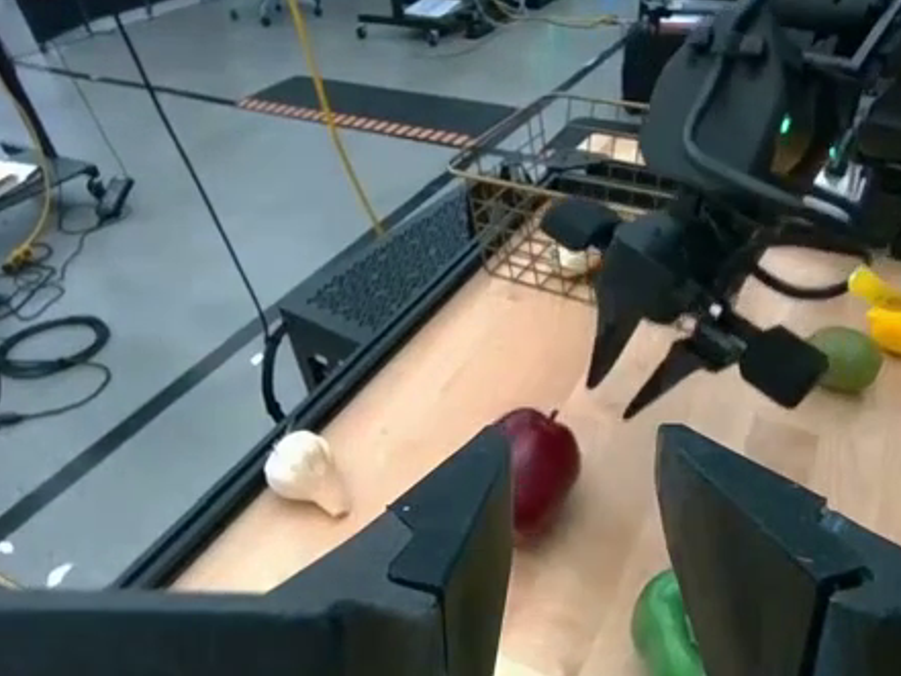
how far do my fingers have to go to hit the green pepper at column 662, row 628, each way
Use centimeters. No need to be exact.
I'd say 5 centimetres to the right, 17 centimetres down and 15 centimetres forward.
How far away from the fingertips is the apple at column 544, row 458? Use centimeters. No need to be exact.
Around 32 centimetres to the apple at column 544, row 458.
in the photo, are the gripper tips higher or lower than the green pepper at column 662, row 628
The gripper tips are higher in the photo.
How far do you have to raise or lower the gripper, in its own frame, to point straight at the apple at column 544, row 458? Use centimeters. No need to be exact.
For the arm to point straight at the apple at column 544, row 458, its up/down shift in the gripper frame is 15 centimetres down.
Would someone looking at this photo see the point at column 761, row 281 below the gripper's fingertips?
No.
